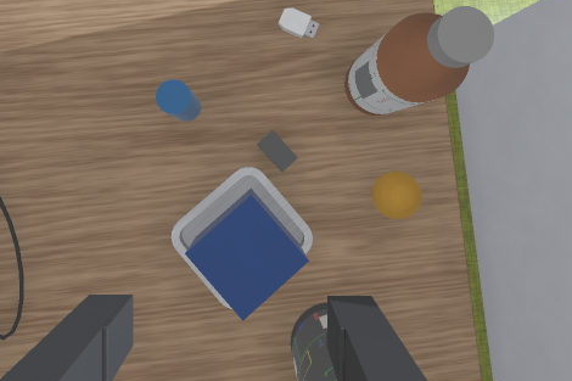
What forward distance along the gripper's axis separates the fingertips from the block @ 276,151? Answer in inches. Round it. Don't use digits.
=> nine inches
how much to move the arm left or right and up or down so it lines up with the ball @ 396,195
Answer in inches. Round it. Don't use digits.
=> five inches to the right, then zero inches up
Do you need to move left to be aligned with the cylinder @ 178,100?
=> yes
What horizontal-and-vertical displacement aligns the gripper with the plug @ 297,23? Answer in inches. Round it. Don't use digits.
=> two inches to the right, then six inches up
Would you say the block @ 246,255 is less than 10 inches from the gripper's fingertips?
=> yes
